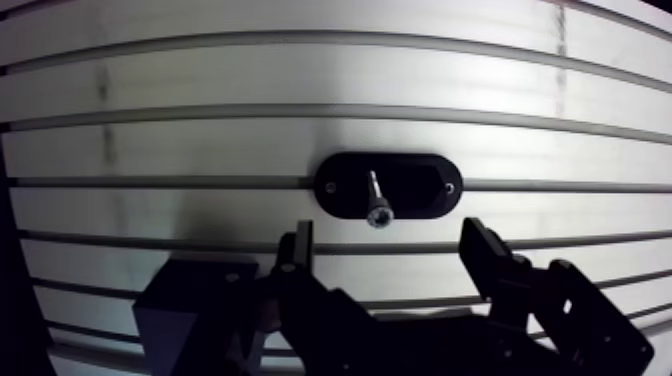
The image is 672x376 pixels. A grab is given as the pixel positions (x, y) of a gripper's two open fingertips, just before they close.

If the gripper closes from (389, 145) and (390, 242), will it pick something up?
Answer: Yes

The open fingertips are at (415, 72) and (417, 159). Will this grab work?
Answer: No

